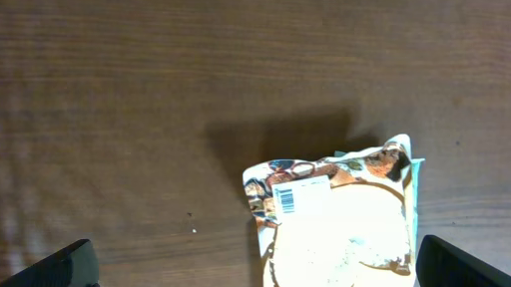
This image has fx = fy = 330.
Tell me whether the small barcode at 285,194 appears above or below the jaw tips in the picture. above
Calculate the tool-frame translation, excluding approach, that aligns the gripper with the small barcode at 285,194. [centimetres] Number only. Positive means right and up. (2.4, -9.0)
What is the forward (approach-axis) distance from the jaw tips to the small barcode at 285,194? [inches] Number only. 6.2
